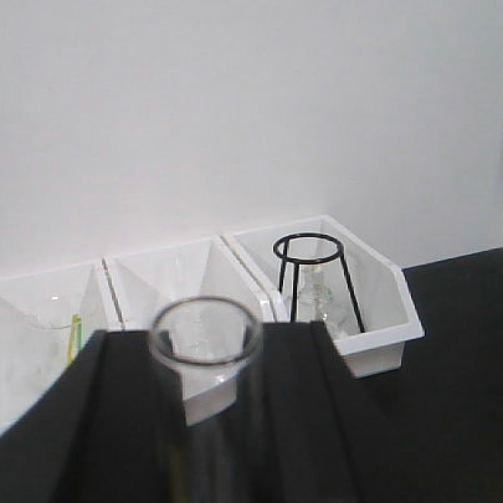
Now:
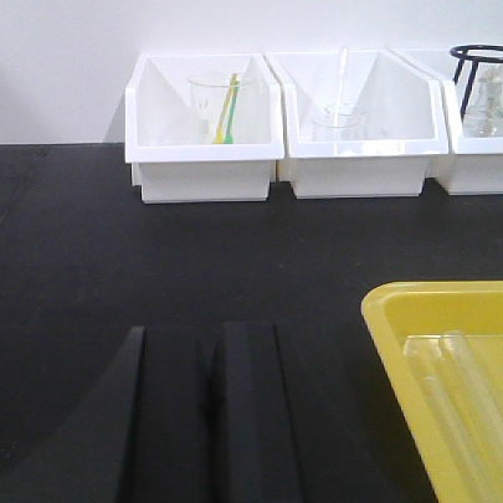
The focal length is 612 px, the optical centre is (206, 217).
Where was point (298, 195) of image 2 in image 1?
hidden
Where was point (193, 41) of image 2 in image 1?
[30, 259]
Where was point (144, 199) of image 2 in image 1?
out of view
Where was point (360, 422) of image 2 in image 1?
out of view
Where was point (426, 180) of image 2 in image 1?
hidden
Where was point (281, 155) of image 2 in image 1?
hidden
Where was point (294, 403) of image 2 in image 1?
on the gripper
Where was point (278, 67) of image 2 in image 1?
[119, 284]
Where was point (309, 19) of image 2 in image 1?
[143, 221]
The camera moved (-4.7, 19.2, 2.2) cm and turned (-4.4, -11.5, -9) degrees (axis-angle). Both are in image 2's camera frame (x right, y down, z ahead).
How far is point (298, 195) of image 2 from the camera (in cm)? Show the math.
In image 1: hidden, so can't triangulate
Estimated depth ≈ 63.9 cm
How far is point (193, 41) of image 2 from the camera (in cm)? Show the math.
In image 1: (30, 259)
Lens distortion: small
With the camera's turn undone = (30, 259) rotated by (4.4, 11.5, 9) degrees = (156, 194)
Parallax in y = 194 - 41 = 153 px
Pixels from centre = 194 - 217 = -23 px
Depth = (focal length * move down - pixels from centre * move ahead) / parallax = (612 * 19.2 - (-23) * 2.2) / 153 = (11750.4 - (-50.6)) / 153 = 11801 / 153 = 77.1 cm
